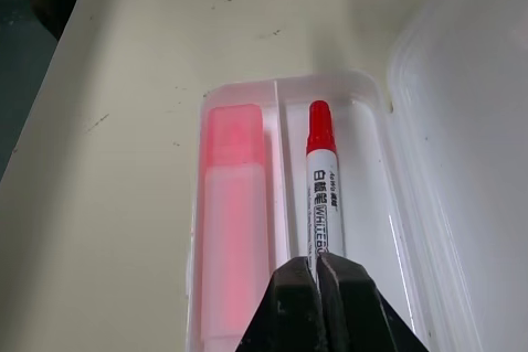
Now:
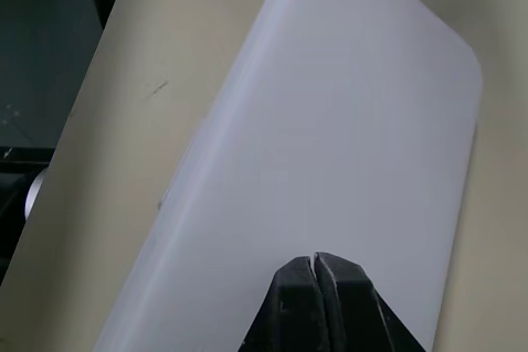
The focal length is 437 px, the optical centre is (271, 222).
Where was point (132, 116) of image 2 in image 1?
[74, 148]
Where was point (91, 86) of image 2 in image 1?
[34, 123]
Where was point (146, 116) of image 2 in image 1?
[88, 147]
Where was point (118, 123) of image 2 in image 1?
[61, 155]
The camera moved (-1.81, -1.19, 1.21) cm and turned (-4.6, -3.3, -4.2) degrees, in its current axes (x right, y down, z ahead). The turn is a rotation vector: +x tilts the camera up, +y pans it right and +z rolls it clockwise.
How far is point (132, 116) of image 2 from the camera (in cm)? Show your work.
Match in image 1: (74, 148)
Lens distortion: small
With the camera's turn undone = (74, 148) rotated by (4.6, 3.3, 4.2) degrees = (107, 100)
Shift in x = 107 − 132 = -25 px
Pixels from centre = 107 − 271 = -164 px
Depth = (focal length × move right − pixels from centre × move ahead) ÷ shift = (437 × (-1.81) − (-164) × 1.21) ÷ (-25) = (-790.97 − (-198.44)) ÷ (-25) = -592.53 ÷ (-25) = 23.7 cm
